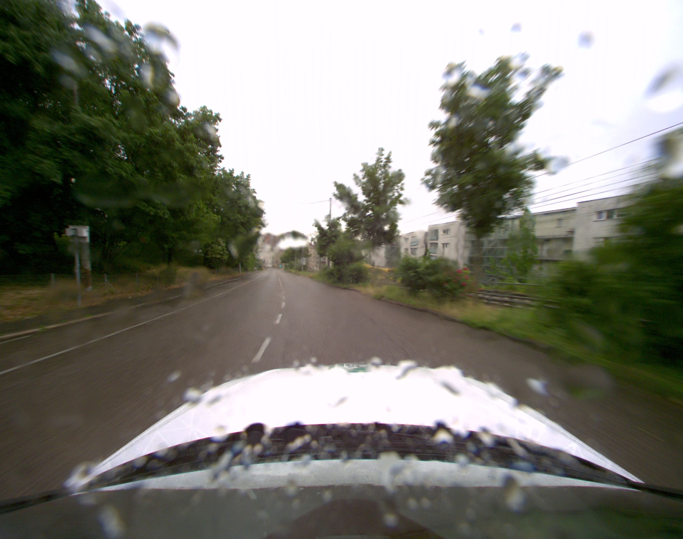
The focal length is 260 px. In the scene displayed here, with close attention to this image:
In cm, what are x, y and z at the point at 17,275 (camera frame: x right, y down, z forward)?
(-1550, 34, 1205)

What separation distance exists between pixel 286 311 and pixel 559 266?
778 centimetres

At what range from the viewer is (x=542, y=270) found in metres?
5.75

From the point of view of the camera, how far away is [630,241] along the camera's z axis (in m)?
3.25

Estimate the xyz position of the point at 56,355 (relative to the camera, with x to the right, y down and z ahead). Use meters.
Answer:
(-5.71, 1.70, 5.04)

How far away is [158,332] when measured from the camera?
6.53 metres

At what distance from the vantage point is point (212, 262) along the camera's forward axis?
98.9 ft

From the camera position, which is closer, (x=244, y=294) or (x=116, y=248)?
(x=244, y=294)

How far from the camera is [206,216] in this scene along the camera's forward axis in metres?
18.6

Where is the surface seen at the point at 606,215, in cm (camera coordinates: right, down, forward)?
(336, -66, 330)

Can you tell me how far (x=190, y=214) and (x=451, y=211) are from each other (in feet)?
45.0

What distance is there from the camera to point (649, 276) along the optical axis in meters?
3.12

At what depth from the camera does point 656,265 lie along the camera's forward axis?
310 centimetres

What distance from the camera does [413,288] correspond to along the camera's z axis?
11001 millimetres

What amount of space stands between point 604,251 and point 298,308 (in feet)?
28.3

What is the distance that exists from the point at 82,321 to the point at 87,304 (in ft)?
10.8

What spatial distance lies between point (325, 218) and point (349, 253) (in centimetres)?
565

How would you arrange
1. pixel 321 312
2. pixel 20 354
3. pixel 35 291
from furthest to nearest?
pixel 35 291 → pixel 321 312 → pixel 20 354

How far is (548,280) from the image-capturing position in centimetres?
541

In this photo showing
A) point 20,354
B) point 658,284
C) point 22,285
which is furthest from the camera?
point 22,285

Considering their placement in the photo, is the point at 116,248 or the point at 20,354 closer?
the point at 20,354

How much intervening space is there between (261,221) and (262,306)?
31580 millimetres

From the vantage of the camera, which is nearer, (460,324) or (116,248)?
(460,324)
